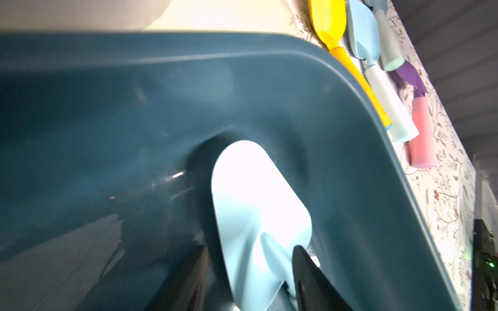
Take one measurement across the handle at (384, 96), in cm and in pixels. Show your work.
Actual size ≈ 10.4 cm
Opposite edges: (369, 67), (408, 140)
Apparent size = √((408 - 369)² + (140 - 67)²) = 83 px
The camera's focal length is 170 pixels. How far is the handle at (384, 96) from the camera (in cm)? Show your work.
Depth = focal length · actual size / apparent size = 170 · 10.4 / 83 = 21.3 cm
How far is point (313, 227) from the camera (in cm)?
13.3
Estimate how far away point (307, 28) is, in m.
0.20
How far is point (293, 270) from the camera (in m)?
0.09
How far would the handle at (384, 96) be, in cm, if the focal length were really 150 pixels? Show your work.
Depth = focal length · actual size / apparent size = 150 · 10.4 / 83 = 18.8 cm
